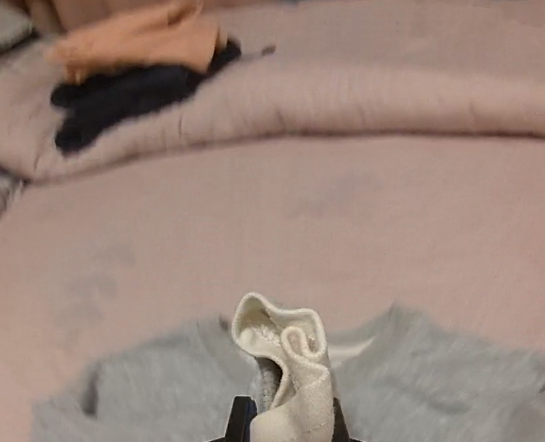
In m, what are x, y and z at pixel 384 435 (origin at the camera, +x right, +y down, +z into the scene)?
(0.069, 0.129, 0.219)

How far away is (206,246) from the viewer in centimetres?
42.5

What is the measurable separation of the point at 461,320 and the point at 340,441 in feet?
0.765

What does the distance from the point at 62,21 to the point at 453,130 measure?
1.392 m

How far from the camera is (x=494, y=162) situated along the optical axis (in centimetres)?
43.3

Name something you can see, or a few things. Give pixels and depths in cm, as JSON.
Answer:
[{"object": "sweatshirt", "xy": [454, 414], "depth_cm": 21.3}]

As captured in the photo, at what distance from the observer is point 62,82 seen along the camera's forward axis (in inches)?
23.95

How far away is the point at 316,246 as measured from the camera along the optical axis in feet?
1.255

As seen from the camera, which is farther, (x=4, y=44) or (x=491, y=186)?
(x=4, y=44)

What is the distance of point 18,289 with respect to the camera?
1.525 feet

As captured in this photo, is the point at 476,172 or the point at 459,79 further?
the point at 459,79

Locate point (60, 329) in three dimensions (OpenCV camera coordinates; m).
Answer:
(-0.225, 0.104, 0.381)

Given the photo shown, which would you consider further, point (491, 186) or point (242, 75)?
point (242, 75)

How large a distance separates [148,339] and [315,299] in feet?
0.488

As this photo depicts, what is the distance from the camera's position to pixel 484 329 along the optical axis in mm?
267

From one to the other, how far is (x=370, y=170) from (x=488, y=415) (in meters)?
0.316

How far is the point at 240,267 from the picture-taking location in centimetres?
38.5

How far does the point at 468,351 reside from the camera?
24.6 centimetres
